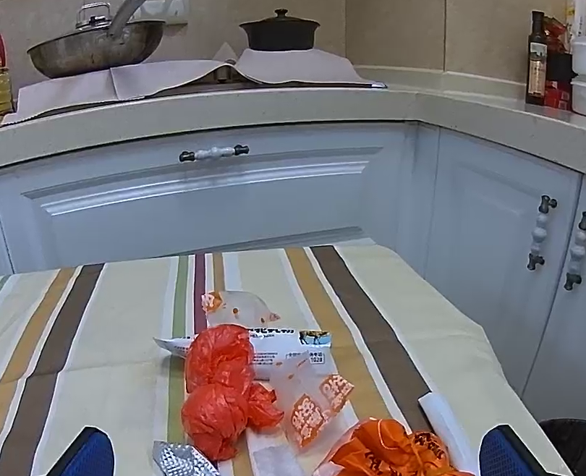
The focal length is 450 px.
Prompt: Is the spot at 391,210 located more distant from the camera compared to the spot at 257,372?
Response: yes

Prompt: Is the spot at 125,325 located more distant from the camera compared to the spot at 542,192?
Response: no

Prompt: Is the spot at 566,96 located more distant from the camera compared to the spot at 307,344?
Response: yes

Prompt: what is distance of the spot at 14,202 to the camera
I need it in mm.
Response: 650 millimeters

